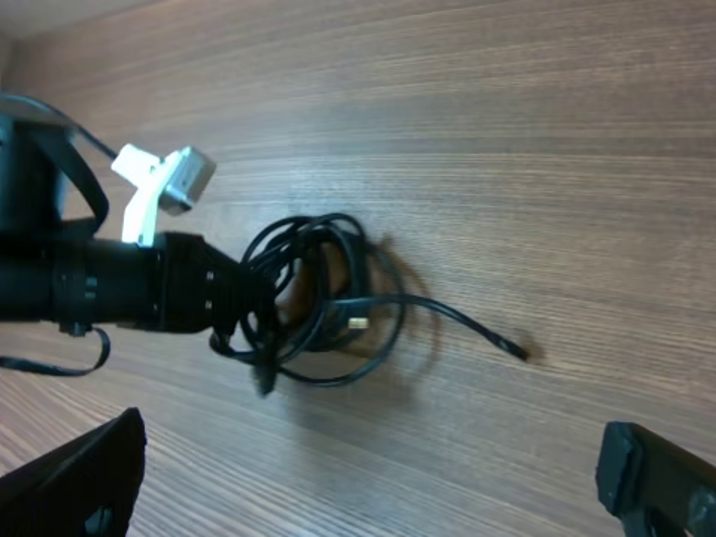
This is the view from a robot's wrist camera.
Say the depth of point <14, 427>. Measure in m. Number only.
0.579
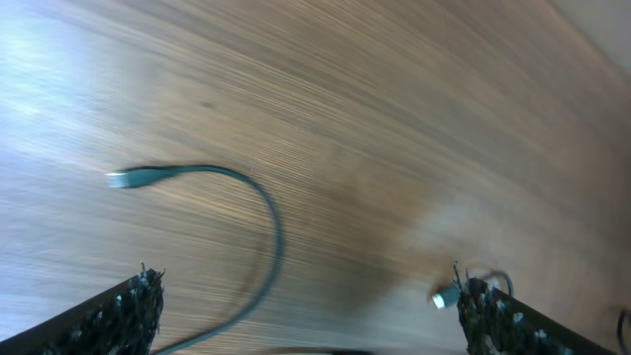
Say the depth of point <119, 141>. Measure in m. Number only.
0.243
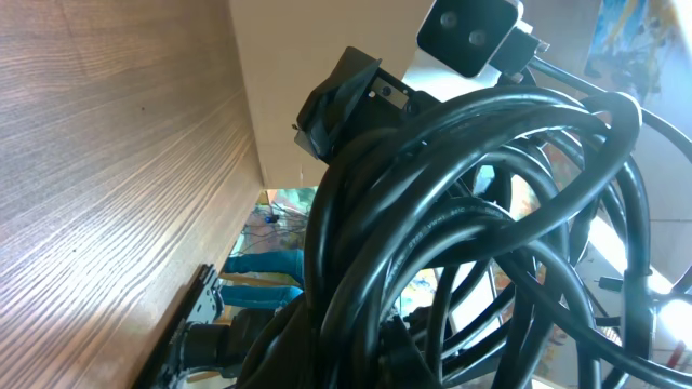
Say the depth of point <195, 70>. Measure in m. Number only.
0.610
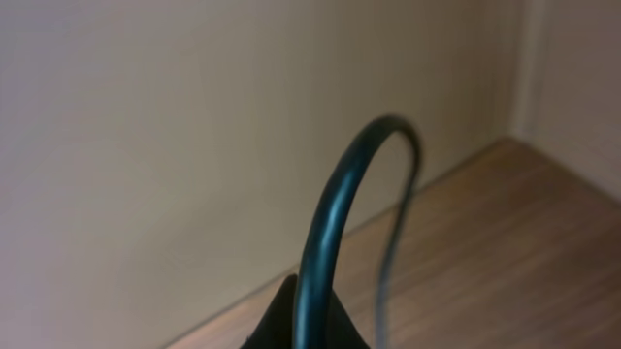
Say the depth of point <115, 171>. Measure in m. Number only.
0.341
